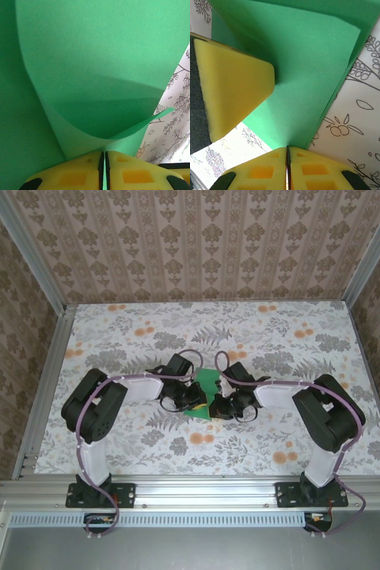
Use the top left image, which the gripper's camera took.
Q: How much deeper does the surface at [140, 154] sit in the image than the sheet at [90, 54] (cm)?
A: 6.0 cm
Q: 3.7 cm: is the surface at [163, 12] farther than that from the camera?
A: yes
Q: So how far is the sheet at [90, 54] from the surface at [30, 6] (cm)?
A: 2.5 cm
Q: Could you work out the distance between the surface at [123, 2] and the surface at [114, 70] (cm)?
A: 2.7 cm
